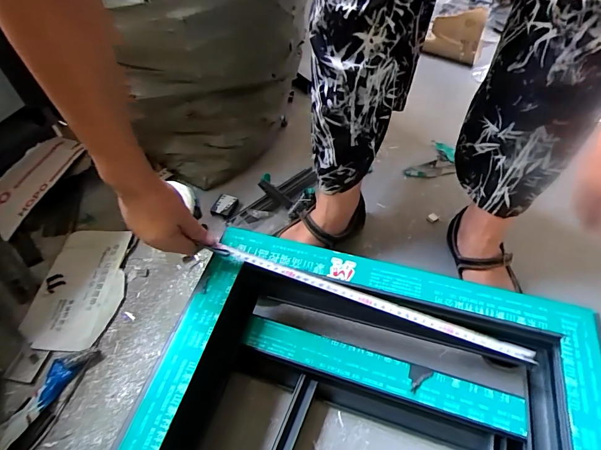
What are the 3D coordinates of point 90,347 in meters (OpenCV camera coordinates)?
(-0.308, 0.180, 0.557)

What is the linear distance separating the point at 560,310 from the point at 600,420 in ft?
0.394

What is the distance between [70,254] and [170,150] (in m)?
0.265

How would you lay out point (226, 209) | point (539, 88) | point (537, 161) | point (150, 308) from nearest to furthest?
point (539, 88)
point (537, 161)
point (150, 308)
point (226, 209)

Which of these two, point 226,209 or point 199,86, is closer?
point 199,86

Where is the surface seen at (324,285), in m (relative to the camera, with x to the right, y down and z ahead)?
(0.030, 0.076, 0.473)

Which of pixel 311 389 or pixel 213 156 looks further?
pixel 213 156

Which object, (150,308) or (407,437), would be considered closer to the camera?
(407,437)

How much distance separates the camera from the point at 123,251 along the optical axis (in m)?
0.664

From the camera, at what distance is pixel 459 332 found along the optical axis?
45.0 centimetres

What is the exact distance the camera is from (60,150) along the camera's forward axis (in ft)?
2.512

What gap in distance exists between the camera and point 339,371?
47.7 cm

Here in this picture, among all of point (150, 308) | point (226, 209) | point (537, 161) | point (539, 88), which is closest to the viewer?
point (539, 88)

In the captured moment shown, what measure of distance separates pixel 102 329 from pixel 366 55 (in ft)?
1.763

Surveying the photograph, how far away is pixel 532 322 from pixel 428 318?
119mm

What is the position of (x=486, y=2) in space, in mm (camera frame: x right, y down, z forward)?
(630, -751, 1282)

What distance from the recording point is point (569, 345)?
1.403 feet

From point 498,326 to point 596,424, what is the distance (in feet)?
0.403

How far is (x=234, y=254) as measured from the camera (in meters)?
0.482

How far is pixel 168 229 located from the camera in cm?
44.4

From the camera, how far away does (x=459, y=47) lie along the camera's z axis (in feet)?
3.372

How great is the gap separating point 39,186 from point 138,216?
16.57 inches

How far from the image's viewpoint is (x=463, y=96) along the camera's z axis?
1.047 m
